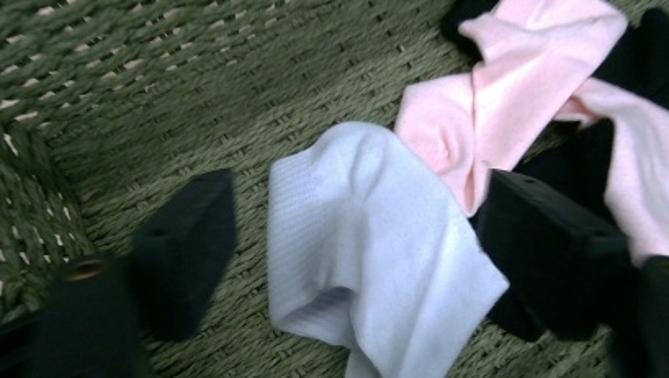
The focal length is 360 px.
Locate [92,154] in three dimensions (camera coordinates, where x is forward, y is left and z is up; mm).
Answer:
(174, 119, 17)

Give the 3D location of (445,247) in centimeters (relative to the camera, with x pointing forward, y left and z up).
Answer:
(15.3, -4.8, -2.5)

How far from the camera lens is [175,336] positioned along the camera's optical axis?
0.078 metres

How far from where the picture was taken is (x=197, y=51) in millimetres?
175

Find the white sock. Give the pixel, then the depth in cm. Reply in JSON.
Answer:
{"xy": [375, 265], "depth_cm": 13.0}

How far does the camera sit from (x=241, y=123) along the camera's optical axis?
184 millimetres

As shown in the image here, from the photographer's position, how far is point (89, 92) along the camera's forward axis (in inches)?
6.29

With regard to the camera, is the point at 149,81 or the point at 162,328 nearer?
the point at 162,328

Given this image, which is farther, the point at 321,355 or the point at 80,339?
the point at 321,355

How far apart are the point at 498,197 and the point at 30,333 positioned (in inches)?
4.15

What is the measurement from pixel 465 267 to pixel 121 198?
16.5 cm

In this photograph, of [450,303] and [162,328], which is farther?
[450,303]

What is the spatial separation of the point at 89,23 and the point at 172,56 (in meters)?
0.041

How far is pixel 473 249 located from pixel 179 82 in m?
0.168

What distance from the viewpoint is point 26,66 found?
5.20 inches

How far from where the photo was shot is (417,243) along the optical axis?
0.147 metres

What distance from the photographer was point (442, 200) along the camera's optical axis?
0.160 meters

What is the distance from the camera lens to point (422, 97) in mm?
187
